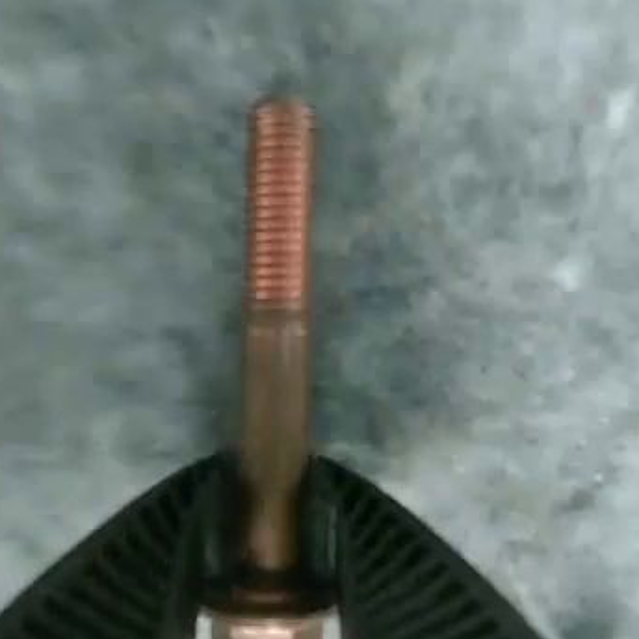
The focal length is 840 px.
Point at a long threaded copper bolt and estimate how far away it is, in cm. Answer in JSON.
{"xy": [273, 456], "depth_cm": 11.7}
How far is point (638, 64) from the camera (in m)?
0.133
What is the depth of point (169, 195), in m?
0.131
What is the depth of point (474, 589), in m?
0.097
